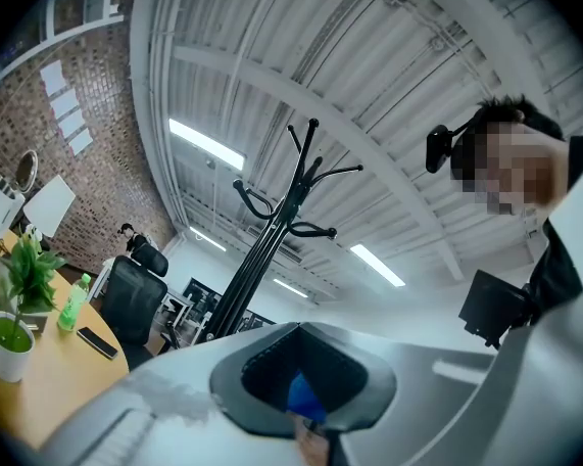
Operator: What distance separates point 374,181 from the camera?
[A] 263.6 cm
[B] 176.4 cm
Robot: [B]
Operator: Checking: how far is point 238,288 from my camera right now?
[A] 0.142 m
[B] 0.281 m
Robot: [B]
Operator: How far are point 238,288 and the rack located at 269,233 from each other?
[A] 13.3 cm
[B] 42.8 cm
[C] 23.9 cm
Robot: [A]
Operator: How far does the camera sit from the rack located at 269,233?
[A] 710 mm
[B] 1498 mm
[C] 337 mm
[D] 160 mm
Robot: [C]
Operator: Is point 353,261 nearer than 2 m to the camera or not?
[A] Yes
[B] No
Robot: [B]
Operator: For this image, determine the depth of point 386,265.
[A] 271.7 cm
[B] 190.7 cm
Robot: [B]
